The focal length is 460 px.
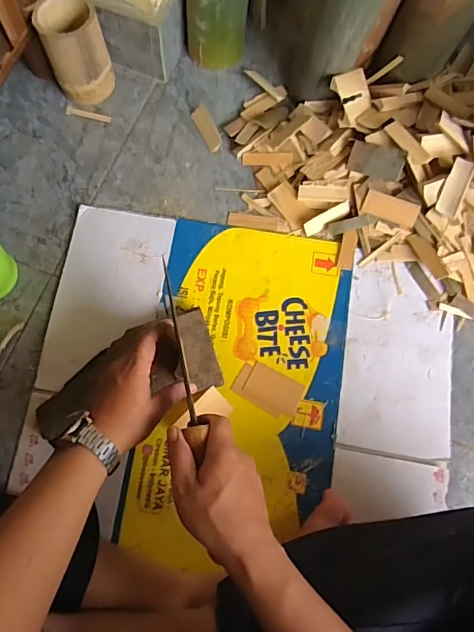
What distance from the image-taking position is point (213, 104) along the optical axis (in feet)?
2.416

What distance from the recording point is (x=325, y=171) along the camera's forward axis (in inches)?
26.65

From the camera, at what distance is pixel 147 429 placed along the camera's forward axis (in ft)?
1.574

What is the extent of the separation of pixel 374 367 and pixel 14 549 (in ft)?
1.546

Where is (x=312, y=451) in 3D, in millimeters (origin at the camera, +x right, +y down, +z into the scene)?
(94, 172, 593)

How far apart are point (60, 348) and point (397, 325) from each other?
1.500ft

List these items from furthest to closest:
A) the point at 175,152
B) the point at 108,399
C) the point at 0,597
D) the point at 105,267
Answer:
1. the point at 175,152
2. the point at 105,267
3. the point at 108,399
4. the point at 0,597

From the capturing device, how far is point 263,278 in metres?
0.654

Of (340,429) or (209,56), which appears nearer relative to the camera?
(340,429)

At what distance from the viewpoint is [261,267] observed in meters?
0.656

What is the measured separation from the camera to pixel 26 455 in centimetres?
56.9

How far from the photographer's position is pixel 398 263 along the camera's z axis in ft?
2.196

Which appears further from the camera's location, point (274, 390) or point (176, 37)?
point (176, 37)

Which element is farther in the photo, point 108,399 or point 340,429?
point 340,429

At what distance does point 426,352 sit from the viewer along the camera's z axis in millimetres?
638

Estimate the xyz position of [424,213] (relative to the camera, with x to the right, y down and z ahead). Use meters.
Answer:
(0.251, -0.138, 0.655)

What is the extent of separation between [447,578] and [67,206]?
638 millimetres

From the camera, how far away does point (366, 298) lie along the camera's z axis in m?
0.657

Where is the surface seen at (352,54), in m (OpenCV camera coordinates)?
(0.153, -0.350, 0.645)

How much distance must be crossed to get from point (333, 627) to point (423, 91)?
0.696 meters

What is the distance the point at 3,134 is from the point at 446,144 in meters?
0.650

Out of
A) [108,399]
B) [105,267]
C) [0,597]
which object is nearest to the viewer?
[0,597]

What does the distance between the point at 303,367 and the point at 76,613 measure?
384mm
